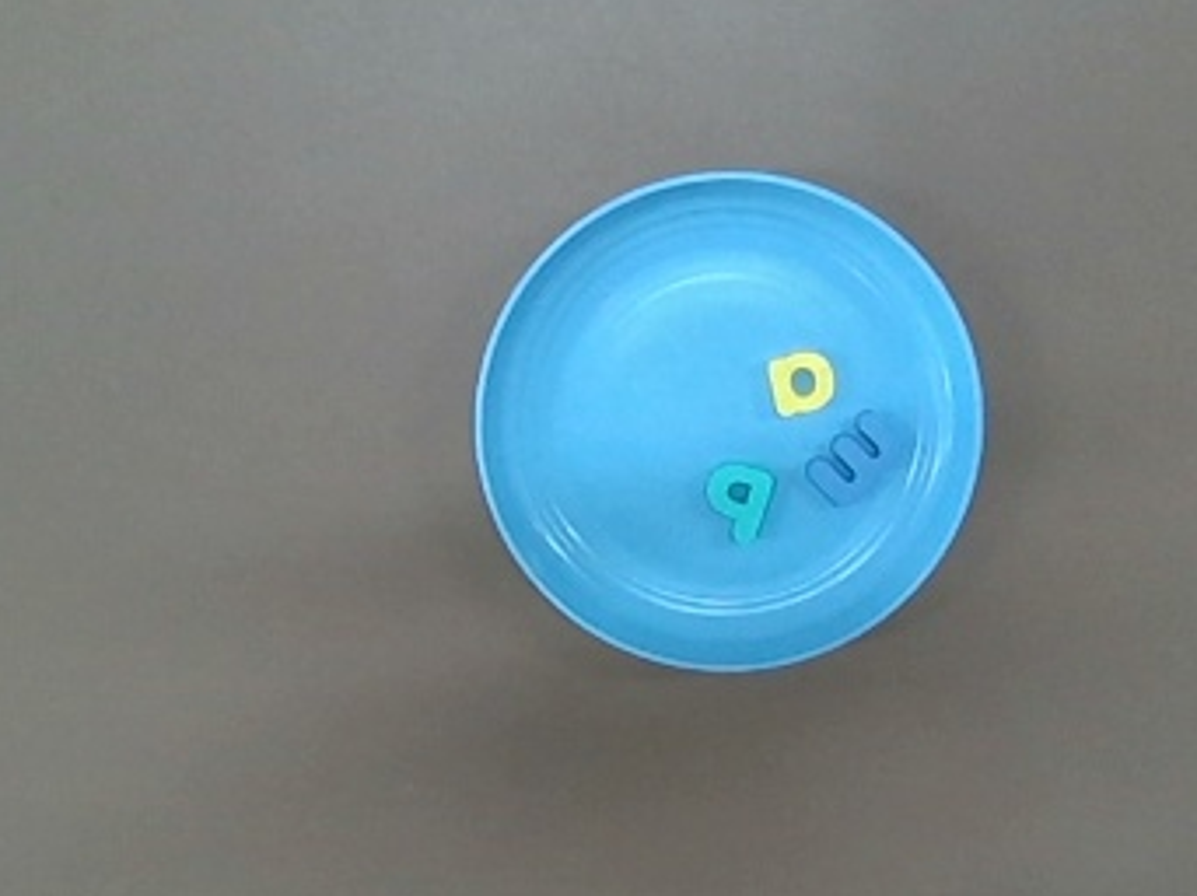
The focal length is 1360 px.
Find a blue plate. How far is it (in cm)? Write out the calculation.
Location: (726, 407)
Edge pixels: (477, 421), (981, 421)
Apparent span = 981 - 477 = 504 px
True span ≈ 19.5 cm
Distance from the camera = focal length · true span / apparent span = 1360 · 19.5 / 504 = 52.6 cm
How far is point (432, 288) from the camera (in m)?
0.538
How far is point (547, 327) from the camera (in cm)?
52.8
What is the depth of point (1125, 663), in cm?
57.2
